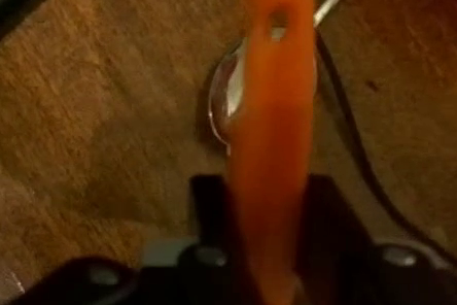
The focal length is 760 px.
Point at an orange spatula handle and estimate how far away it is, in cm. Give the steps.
Location: (277, 81)
Endpoints: (230, 133), (312, 142)
Size in the image = sqrt((312 - 230)^2 + (142 - 133)^2) = 82 px
Physical size ≈ 1.6 cm
Depth = focal length * physical size / size in the image = 760 * 1.6 / 82 = 14.8 cm
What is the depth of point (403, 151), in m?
0.35
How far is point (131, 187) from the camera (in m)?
0.34
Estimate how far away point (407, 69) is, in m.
0.35
